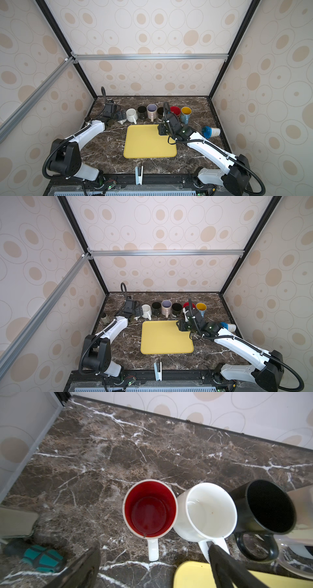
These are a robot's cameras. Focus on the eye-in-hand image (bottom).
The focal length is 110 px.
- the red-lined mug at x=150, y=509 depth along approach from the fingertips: 13 centimeters
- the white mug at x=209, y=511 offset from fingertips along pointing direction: 13 centimeters
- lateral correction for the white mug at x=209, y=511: right
